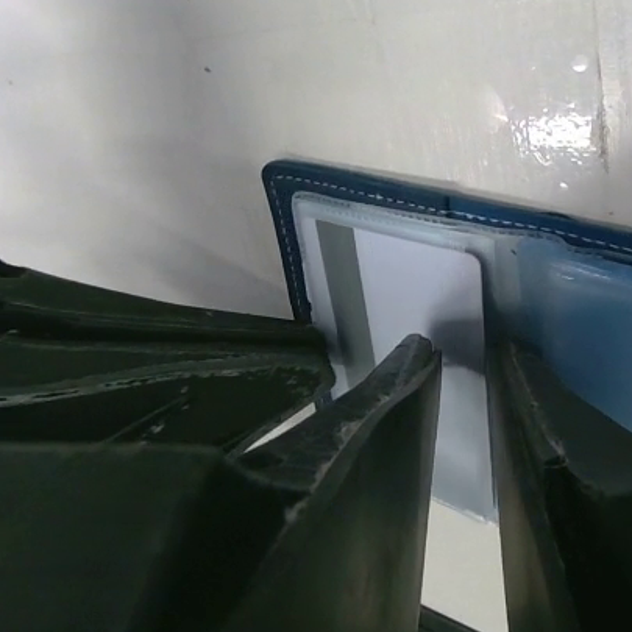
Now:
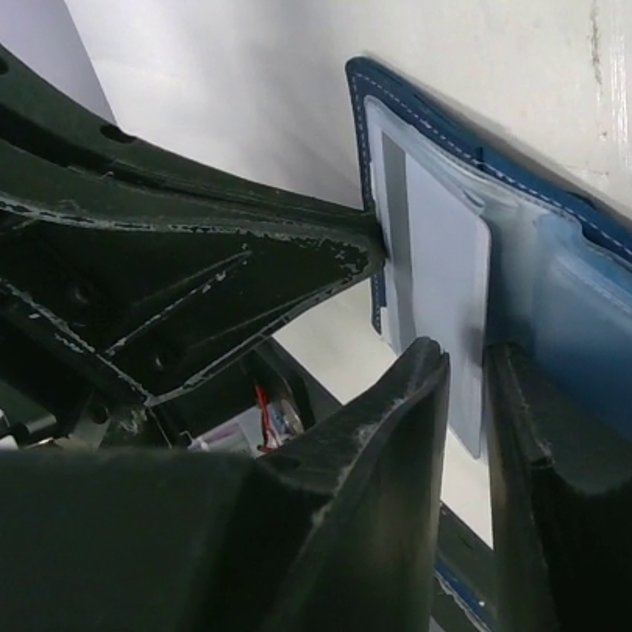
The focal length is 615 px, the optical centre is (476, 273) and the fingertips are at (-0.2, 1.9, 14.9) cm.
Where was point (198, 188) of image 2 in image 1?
[120, 322]
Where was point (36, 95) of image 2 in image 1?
out of view
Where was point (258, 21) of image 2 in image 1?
[138, 124]
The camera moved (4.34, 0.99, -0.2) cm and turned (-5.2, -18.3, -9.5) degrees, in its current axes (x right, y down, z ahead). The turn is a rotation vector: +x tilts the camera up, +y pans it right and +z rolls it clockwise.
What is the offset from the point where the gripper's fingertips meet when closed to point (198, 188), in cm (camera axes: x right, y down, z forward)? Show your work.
Same point in image 1: (120, 322)
Lens distortion: small
With the camera's turn undone = (120, 322) rotated by (5.2, 18.3, 9.5) degrees = (349, 226)
Parallax in x = 349 - 198 = 151 px
Pixels from centre = 349 - 476 = -127 px
Depth = (focal length * move right - pixels from centre * move ahead) / parallax = (615 * 4.34 - (-127) * (-0.2)) / 151 = (2669.1 - 25.4) / 151 = 2643.7 / 151 = 17.5 cm
Right of the camera = (x - centre x) * depth / focal length = (198 - 476) * 17.5 / 615 = -7.9 cm
Down from the camera = (y - centre y) * depth / focal length = (188 - 273) * 17.5 / 615 = -2.4 cm
From the fingertips = (right, down, depth) - fingertips = (-7.9, -2.4, 17.5) - (-0.2, 1.9, 14.9) = (-7.7, -4.3, 2.6) cm
Is that point where the fingertips would close? no
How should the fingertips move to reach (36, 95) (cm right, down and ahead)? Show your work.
Same point in image 1: out of view, so can't triangulate
Depth ~ 16.2 cm
Right of the camera ~ -11.8 cm
Down from the camera ~ -4.7 cm
From the fingertips = (right, down, depth) - fingertips = (-11.8, -4.7, 16.2) - (-0.2, 1.9, 14.9) = (-11.6, -6.6, 1.3) cm
Is that point where the fingertips would close? no
